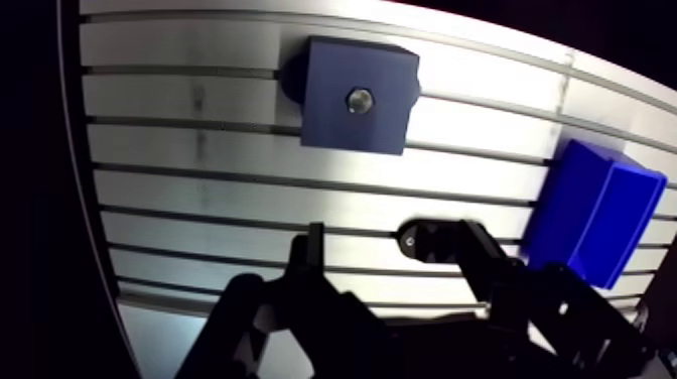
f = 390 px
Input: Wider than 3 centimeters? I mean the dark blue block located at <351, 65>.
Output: yes
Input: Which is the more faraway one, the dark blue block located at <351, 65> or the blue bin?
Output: The blue bin lies farther out.
